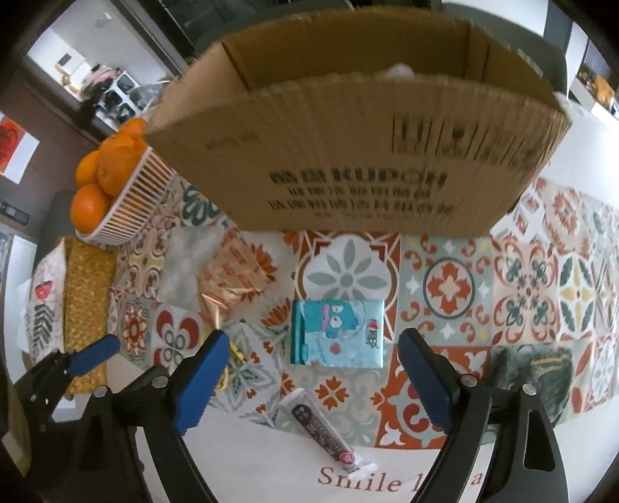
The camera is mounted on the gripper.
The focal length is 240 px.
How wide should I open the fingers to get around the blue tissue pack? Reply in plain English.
It measures about 6.8 centimetres.
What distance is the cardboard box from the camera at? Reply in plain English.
9.2 centimetres.
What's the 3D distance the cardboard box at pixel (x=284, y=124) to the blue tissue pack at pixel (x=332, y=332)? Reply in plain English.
About 13.8 centimetres, straight-line.
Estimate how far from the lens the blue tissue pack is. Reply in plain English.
It's roughly 17.0 centimetres from the lens.
